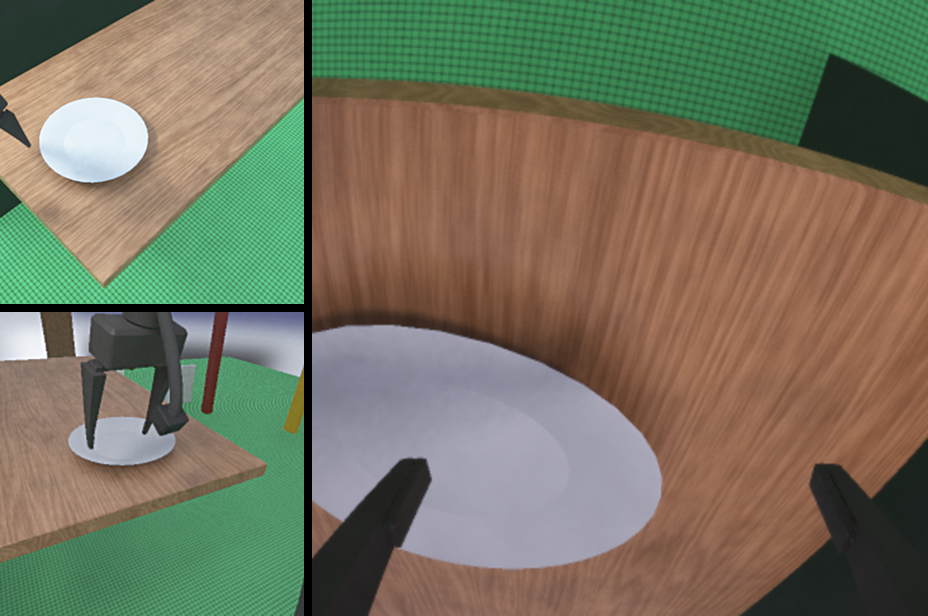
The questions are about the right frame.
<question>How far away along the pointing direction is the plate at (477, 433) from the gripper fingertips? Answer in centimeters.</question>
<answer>Approximately 10.9 cm.</answer>
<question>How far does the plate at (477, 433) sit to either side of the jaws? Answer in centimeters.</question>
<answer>Maybe 7.2 cm to the left.</answer>
